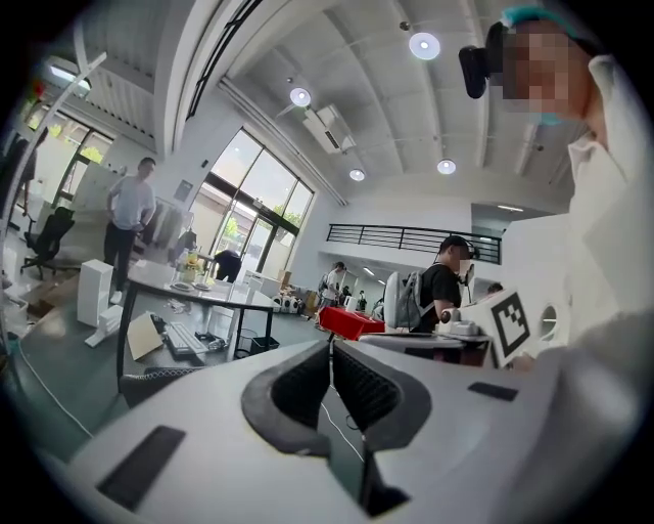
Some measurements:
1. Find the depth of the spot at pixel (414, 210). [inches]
191 inches, roughly.
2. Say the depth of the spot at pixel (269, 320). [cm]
I'd estimate 129 centimeters.
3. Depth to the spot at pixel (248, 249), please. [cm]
Approximately 447 centimeters.
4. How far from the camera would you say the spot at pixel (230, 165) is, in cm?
I'd say 352 centimeters.
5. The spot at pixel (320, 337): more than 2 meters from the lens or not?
yes
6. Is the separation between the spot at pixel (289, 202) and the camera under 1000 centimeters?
yes
